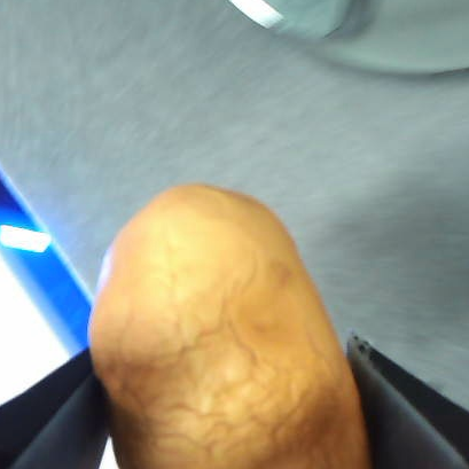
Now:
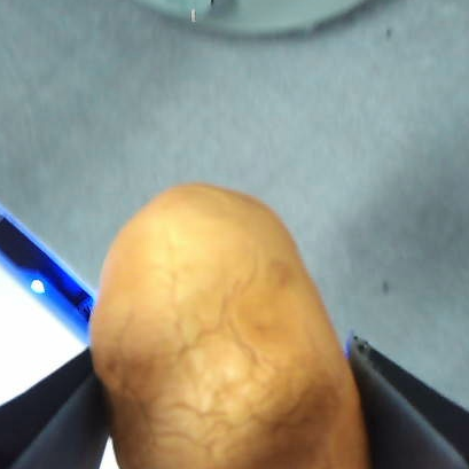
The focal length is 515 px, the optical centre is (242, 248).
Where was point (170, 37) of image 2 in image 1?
[260, 43]
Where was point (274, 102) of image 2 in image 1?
[362, 147]
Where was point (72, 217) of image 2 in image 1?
[101, 227]
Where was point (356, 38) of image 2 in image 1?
out of view
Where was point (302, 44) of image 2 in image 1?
[410, 87]
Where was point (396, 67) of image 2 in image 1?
out of view
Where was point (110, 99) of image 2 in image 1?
[174, 100]
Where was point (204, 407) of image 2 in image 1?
moved
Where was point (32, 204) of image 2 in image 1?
[58, 202]
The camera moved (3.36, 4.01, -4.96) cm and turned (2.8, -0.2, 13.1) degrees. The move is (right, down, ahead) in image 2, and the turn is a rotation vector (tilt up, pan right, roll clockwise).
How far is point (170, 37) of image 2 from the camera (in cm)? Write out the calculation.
Same point in image 1: (260, 43)
Lens distortion: small
Without the rotation = (260, 43) rotated by (-2.8, 0.2, -13.1) degrees = (218, 72)
Shift in x = 218 - 170 = 48 px
Pixels from centre = 218 - 242 = -24 px
Depth = (focal length * move right - pixels from centre * move ahead) / shift = (515 * 3.36 - (-24) * (-4.96)) / 48 = (1730.4 - 119.04) / 48 = 1611.36 / 48 = 33.6 cm
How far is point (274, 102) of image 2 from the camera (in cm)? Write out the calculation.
Same point in image 1: (362, 147)
Lens distortion: small
Without the rotation = (362, 147) rotated by (-2.8, 0.2, -13.1) degrees = (340, 148)
Shift in x = 340 - 274 = 66 px
Pixels from centre = 340 - 242 = 98 px
Depth = (focal length * move right - pixels from centre * move ahead) / shift = (515 * 3.36 - 98 * (-4.96)) / 66 = (1730.4 - (-486.08)) / 66 = 2216.48 / 66 = 33.6 cm
